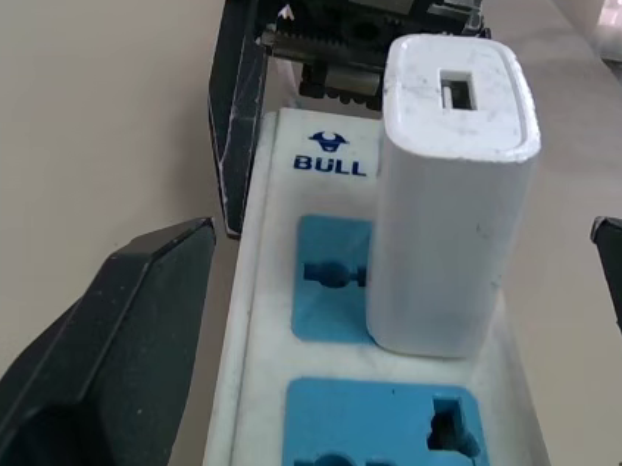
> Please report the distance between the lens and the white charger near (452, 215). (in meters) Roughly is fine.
I'd say 0.09 meters.
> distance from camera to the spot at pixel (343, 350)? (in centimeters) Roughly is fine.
Roughly 11 centimeters.
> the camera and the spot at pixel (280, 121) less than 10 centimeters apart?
no
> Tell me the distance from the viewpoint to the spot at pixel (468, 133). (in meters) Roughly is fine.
About 0.08 meters.
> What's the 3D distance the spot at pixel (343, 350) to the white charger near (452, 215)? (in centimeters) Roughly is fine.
Just about 3 centimeters.
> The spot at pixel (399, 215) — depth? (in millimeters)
88 millimeters from the camera.
